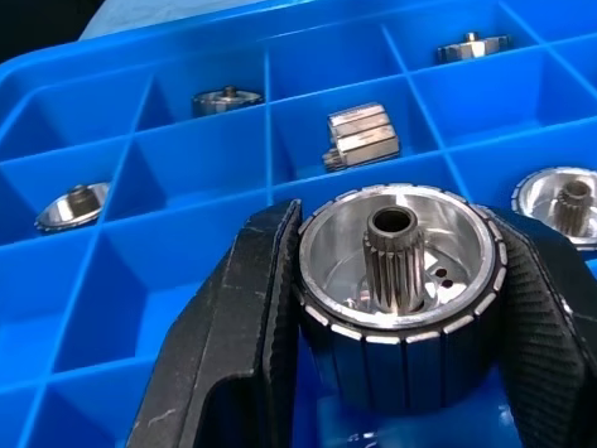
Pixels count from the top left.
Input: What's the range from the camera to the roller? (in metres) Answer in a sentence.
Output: Its depth is about 0.076m.
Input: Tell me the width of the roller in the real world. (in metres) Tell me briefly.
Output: 0.031m
